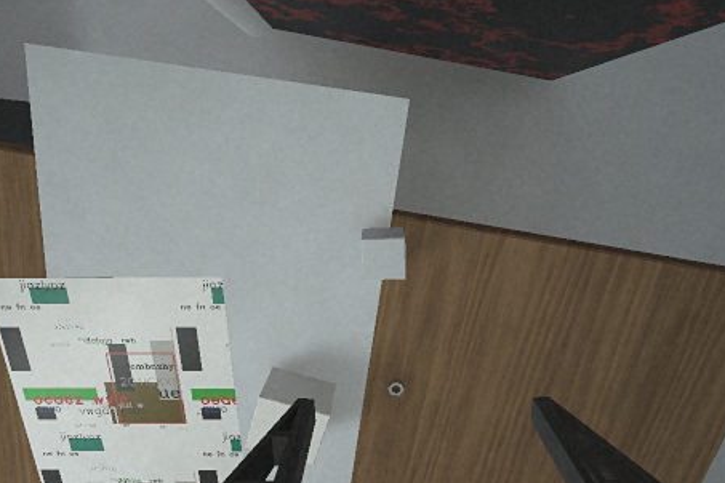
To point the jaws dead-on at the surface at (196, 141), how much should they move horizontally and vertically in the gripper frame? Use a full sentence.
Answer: For a straight-on approach to the surface at (196, 141), shift the end effector 155 millimeters to the left and 70 millimeters up.
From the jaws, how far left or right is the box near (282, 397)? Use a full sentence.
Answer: The lateral shift required before the jaws line up with the box near (282, 397) is 91 millimeters to the left.
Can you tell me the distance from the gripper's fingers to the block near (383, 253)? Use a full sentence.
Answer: Measured from the fingertips, the block near (383, 253) is 175 millimeters away.
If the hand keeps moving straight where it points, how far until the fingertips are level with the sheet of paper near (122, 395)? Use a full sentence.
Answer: Along the gripper's pointing direction, the sheet of paper near (122, 395) lies ahead of the fingertips by 210 millimeters.
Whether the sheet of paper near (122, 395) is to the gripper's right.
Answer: no
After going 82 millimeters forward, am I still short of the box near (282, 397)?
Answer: yes
